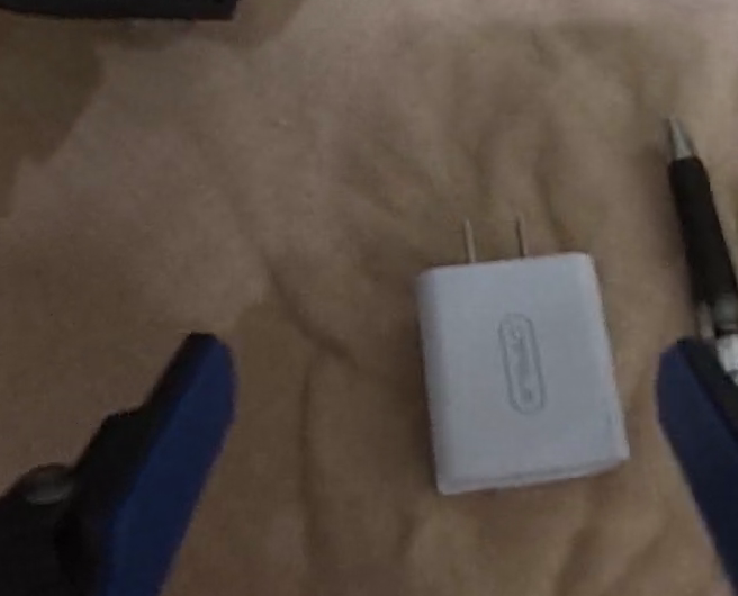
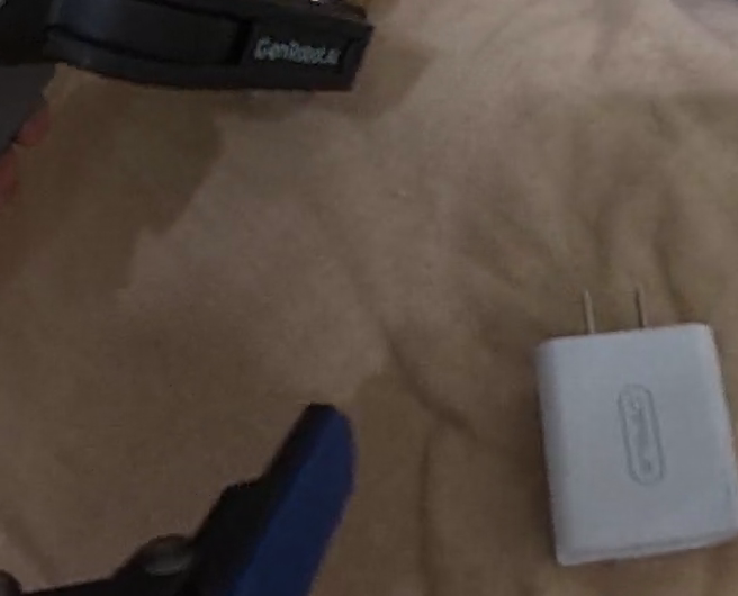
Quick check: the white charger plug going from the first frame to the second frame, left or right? Right
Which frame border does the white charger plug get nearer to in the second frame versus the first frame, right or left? Right
